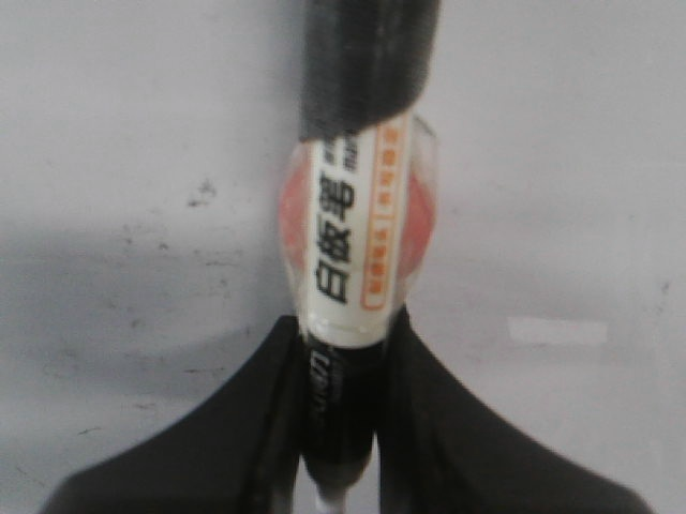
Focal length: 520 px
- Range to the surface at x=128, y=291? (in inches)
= 4.8
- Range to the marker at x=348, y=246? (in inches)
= 3.5
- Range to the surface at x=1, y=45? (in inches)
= 3.8
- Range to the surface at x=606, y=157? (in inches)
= 4.0
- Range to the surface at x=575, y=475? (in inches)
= 2.6
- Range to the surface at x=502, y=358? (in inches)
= 5.1
